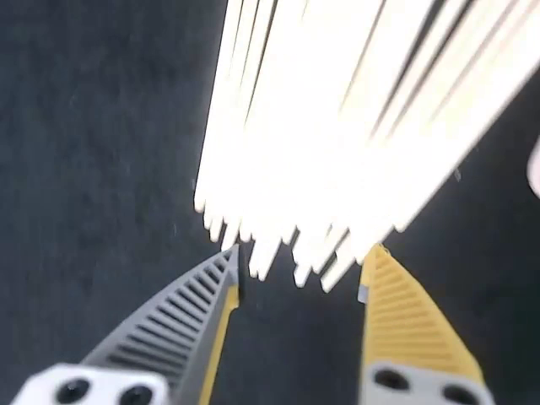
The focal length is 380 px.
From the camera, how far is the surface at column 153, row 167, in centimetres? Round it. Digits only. 18
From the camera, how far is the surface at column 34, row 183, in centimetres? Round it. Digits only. 19
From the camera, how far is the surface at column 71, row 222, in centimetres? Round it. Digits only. 20
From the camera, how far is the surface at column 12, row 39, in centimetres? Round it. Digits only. 16
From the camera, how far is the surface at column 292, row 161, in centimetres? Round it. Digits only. 18
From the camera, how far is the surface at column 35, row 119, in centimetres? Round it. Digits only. 18
